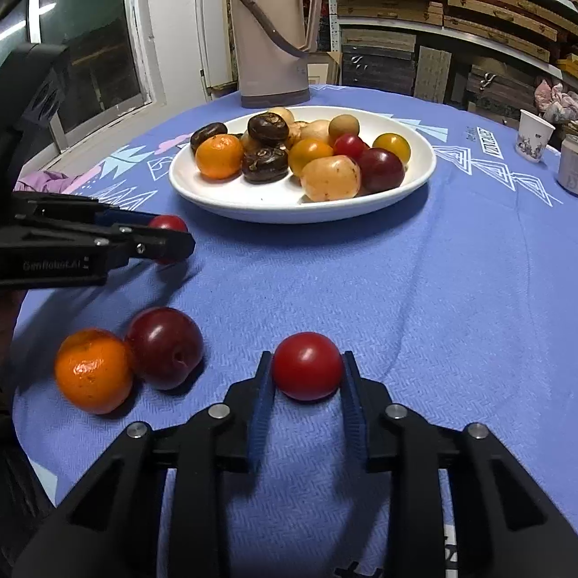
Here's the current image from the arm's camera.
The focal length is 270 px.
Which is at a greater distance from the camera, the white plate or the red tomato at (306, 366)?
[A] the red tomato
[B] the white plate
[B] the white plate
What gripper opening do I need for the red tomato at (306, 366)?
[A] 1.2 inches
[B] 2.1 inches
[A] 1.2 inches
